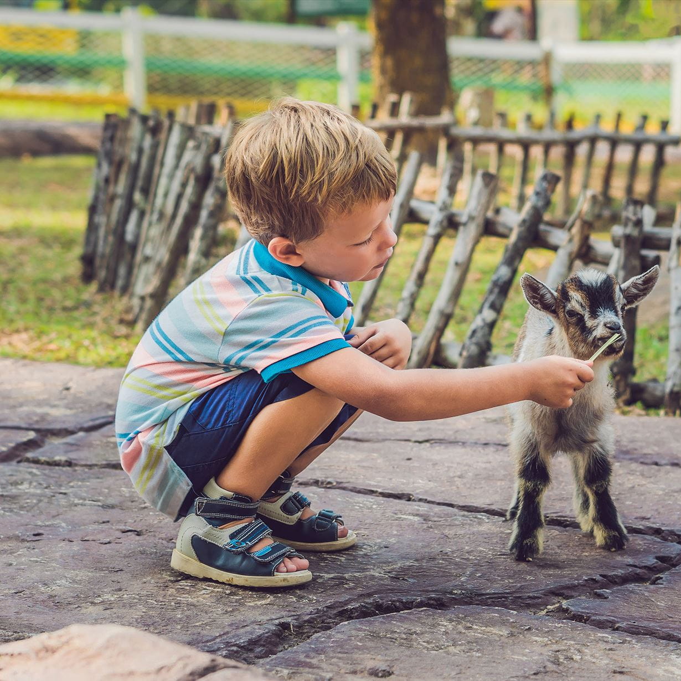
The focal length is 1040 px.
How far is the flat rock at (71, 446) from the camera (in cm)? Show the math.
Endpoints: (20, 458), (119, 462)
Real size ≈ 36.5 cm
Size in pixels = √((119 - 20)² + (462 - 458)²) = 99 px
Depth = focal length × real size / size in pixels = 1040 × 36.5 / 99 = 383.4 cm
